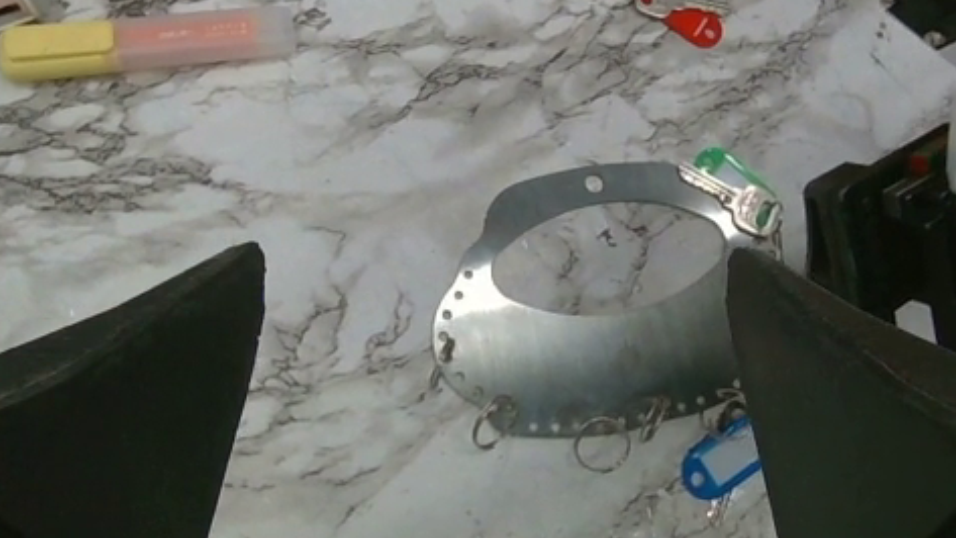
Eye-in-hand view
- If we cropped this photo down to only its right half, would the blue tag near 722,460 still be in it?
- yes
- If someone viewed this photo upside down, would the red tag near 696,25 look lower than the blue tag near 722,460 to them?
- yes
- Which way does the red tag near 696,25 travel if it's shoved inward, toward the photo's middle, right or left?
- left
